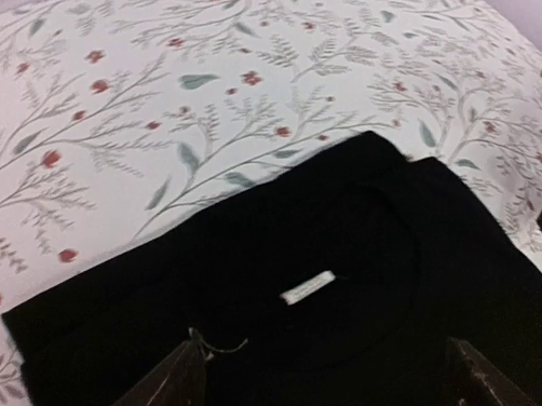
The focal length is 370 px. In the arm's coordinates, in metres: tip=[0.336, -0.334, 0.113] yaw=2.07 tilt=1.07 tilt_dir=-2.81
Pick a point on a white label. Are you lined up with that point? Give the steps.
White label: at (292, 296)
Going straight down, the gripper lands at: (271, 376)
Gap right in the image ≈ 0.009 m
Gap up in the image ≈ 0.045 m
Image right, in the arm's axes = (cos(yaw), sin(yaw)) = (cos(2.07), sin(2.07)) = (-0.479, 0.878)
Image up, in the arm's axes = (-sin(yaw), cos(yaw)) = (-0.878, -0.479)
Move = gap right × image right + gap up × image up = 0.009 × (-0.479, 0.878) + 0.045 × (-0.878, -0.479) = (-0.044, -0.014) m
Goal = tip + move = (0.336, -0.334) + (-0.044, -0.014) = (0.292, -0.348) m
Distance to move = √((-0.044)² + (-0.014)²) = 0.046 m
Lined up (within 0.02 m)? 0.046 ≥ 0.02, so no
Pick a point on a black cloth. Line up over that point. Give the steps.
Black cloth: at (342, 363)
Going straight down, the gripper lands at: (271, 376)
Gap right in the image ≈ 0.039 m
Gap up in the image ≈ 0.008 m
Image right, in the arm's axes = (cos(yaw), sin(yaw)) = (cos(2.07), sin(2.07)) = (-0.479, 0.878)
Image up, in the arm's axes = (-sin(yaw), cos(yaw)) = (-0.878, -0.479)
Move = gap right × image right + gap up × image up = 0.039 × (-0.479, 0.878) + 0.008 × (-0.878, -0.479) = (-0.026, 0.030) m
Goal = tip + move = (0.336, -0.334) + (-0.026, 0.030) = (0.310, -0.304) m
Distance to move = √((-0.026)² + 0.030²) = 0.040 m
Lined up already (within 0.02 m)? 0.040 ≥ 0.02, so no
